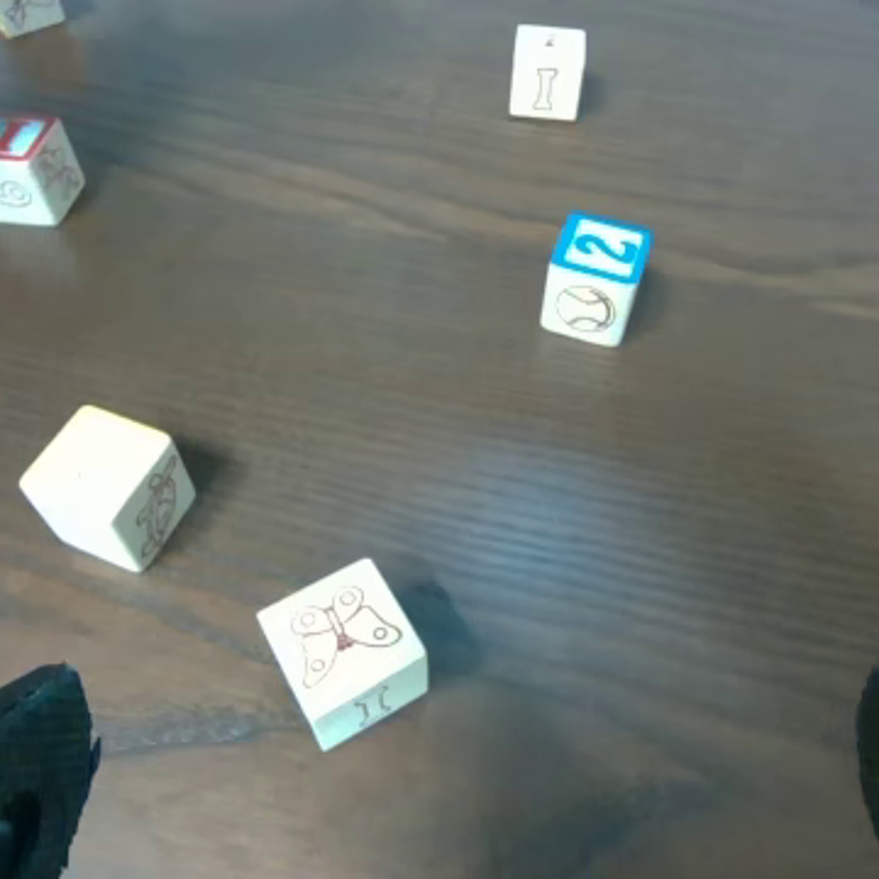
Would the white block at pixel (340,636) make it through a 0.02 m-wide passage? nope
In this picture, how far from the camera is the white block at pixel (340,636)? ~184 mm
